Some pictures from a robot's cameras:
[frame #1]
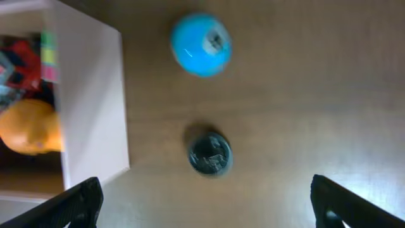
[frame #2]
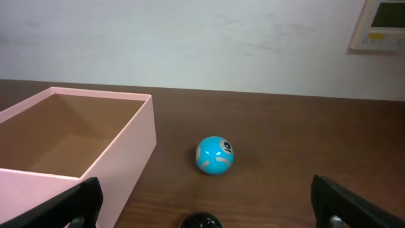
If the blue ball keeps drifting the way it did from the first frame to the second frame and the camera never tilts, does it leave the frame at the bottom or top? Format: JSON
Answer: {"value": "bottom"}
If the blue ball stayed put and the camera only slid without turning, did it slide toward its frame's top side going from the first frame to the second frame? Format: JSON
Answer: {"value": "yes"}
